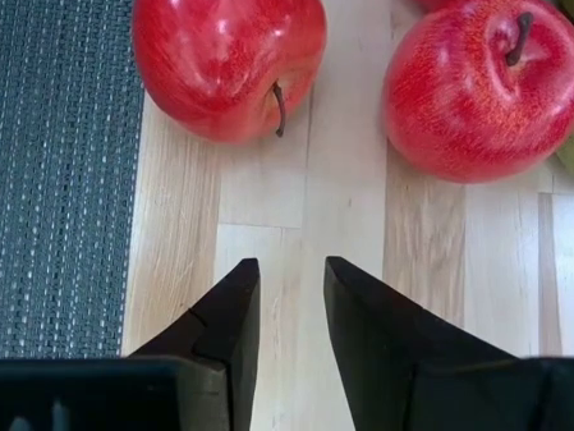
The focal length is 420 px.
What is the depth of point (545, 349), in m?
0.224
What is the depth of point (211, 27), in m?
0.152
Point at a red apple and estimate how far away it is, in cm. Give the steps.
Position in the image: (486, 90)
Edge pixels: (420, 22), (550, 152)
Span in pixels = sqrt((550 - 420)^2 + (152 - 22)^2) = 184 px
Physical span: about 7.6 cm
Depth = focal length * physical span / span in pixels = 420 * 7.6 / 184 = 17.3 cm
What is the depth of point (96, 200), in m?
0.204
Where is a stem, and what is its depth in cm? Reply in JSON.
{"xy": [526, 19], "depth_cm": 15.3}
